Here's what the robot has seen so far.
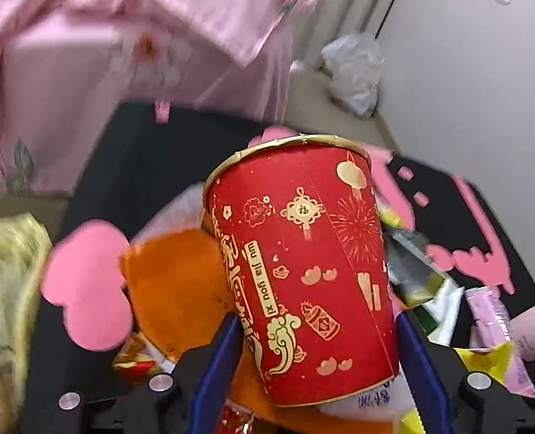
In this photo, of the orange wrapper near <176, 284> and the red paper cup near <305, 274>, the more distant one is the orange wrapper.
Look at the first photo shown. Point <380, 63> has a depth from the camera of 156.4 cm.
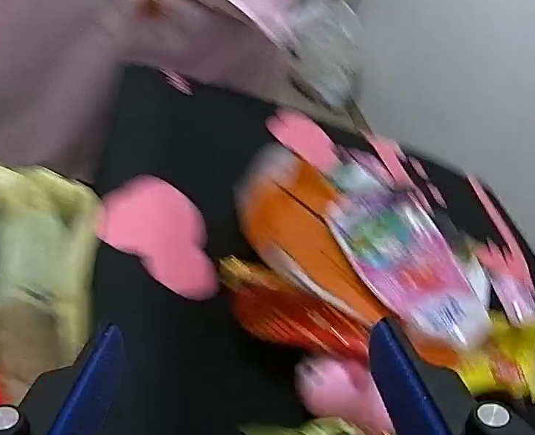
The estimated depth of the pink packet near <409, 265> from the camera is 25.4 cm.
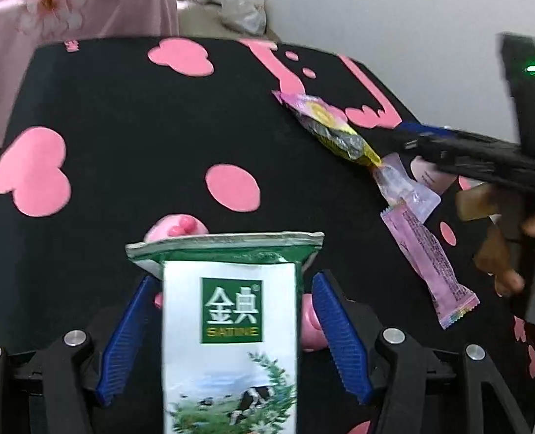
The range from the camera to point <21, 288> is 12.1 cm.
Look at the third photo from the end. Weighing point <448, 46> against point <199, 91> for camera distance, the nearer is point <199, 91>.
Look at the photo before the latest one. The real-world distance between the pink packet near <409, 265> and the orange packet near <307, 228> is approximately 6.8 cm.
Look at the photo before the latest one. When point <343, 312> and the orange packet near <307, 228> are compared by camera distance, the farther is the orange packet near <307, 228>.
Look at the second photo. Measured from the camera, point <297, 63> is 183.7 cm away.
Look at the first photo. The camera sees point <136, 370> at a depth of 11.6 cm.
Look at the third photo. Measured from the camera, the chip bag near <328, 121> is 27.2 cm away.
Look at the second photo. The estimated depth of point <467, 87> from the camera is 122.7 cm.
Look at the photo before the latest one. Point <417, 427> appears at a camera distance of 7.9 cm.
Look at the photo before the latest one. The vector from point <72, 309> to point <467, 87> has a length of 131.8 cm.
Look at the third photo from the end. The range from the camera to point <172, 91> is 36.4 cm.
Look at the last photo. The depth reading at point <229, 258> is 10.4 cm.
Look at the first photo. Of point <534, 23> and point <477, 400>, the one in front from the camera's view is point <477, 400>.
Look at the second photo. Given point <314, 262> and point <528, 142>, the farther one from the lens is point <528, 142>.
